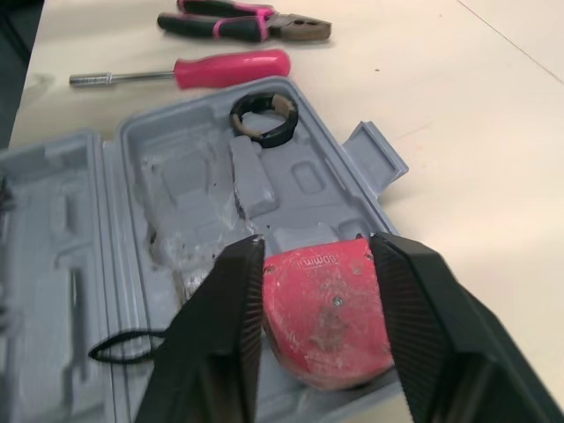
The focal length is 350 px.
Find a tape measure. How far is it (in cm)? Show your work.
Position in the image: (327, 300)
Edges: (310, 246), (339, 389)
Span in the image = √((339 - 310)² + (389 - 246)²) = 146 px
Physical span ≈ 6.0 cm
Distance = focal length · physical span / span in the image = 350 · 6.0 / 146 = 14.4 cm
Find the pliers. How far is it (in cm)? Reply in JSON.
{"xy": [247, 22], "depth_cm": 29.8}
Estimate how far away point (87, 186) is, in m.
0.210
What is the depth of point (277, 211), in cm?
19.0
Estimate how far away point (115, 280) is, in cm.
16.4
